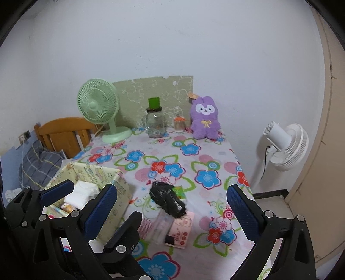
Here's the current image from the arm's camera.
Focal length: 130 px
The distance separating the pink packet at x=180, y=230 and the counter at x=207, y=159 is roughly 0.282 m.
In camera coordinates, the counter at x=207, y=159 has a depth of 0.462 m.
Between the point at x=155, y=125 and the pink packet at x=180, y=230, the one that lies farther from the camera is the point at x=155, y=125.
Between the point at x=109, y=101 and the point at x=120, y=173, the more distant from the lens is the point at x=109, y=101.
